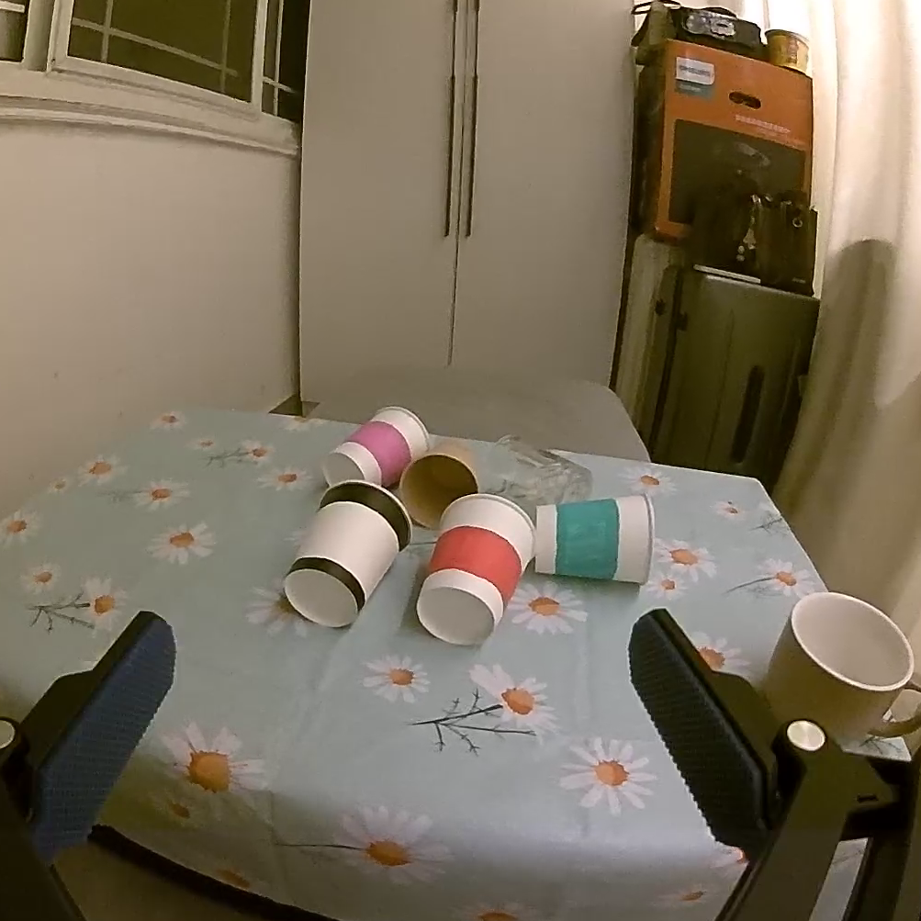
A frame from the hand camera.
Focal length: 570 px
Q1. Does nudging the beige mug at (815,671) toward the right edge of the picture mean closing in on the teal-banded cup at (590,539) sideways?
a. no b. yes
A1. a

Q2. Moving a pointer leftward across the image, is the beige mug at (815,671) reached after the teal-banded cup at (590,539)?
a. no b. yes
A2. a

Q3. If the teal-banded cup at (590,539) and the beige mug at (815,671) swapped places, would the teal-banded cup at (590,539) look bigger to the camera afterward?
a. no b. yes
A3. b

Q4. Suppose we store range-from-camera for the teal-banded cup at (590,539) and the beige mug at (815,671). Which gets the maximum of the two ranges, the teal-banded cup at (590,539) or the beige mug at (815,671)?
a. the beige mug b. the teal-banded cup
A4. b

